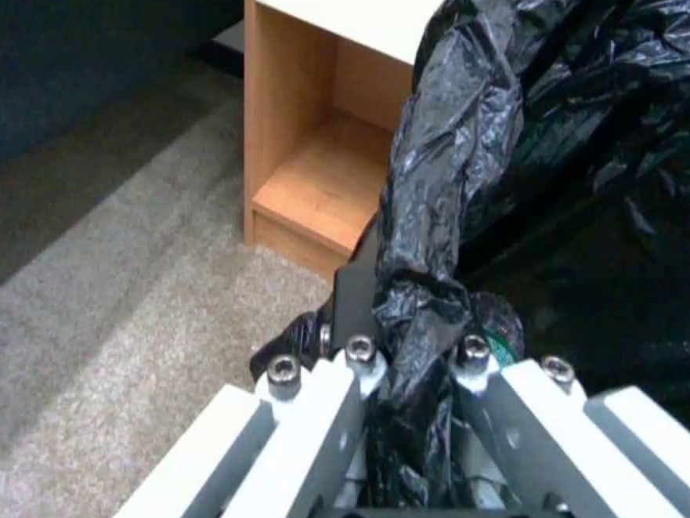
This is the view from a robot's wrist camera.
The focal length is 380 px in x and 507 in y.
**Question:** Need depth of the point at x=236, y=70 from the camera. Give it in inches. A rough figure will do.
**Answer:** 37 inches

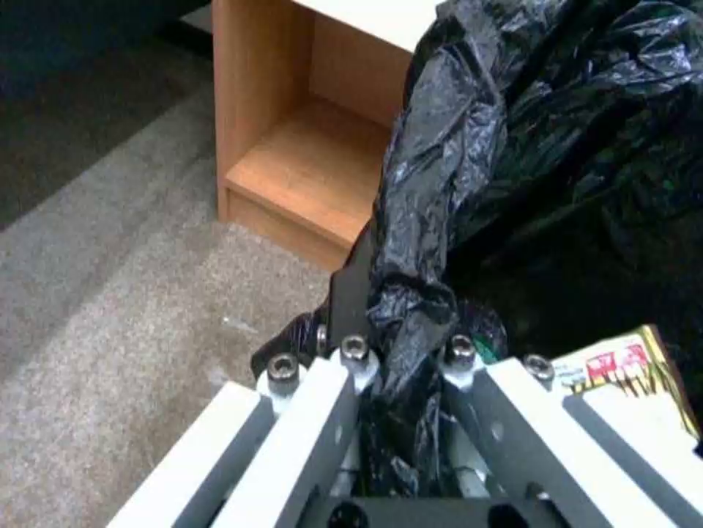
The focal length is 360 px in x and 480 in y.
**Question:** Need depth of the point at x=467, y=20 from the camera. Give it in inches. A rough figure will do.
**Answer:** 5 inches

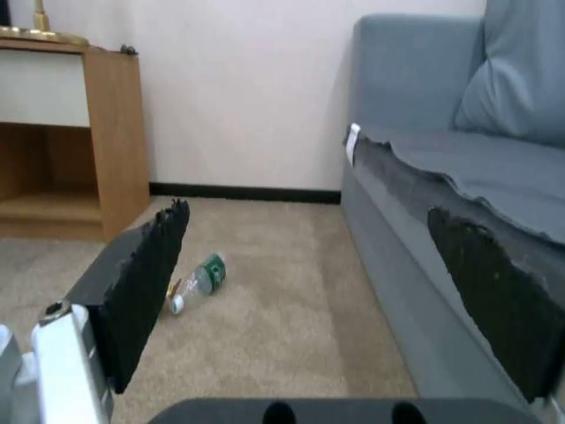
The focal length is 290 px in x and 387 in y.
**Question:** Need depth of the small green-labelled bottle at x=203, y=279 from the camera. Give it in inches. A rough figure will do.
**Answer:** 28 inches

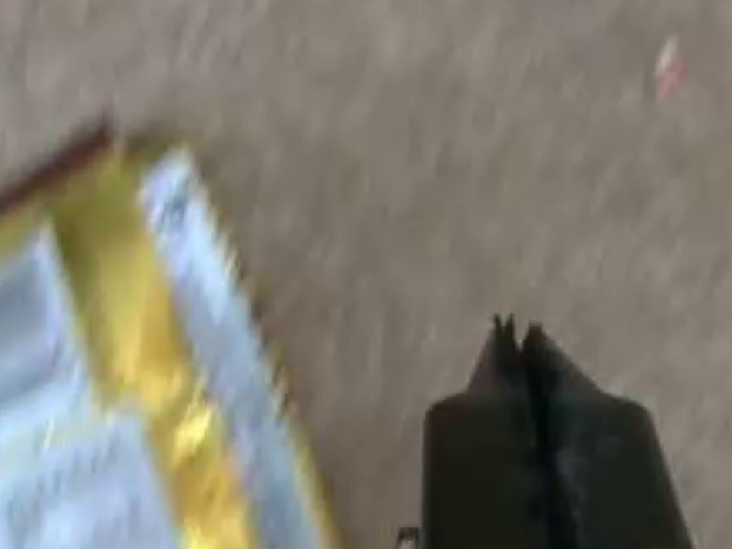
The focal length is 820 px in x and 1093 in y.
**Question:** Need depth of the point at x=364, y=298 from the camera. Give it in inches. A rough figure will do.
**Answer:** 7 inches

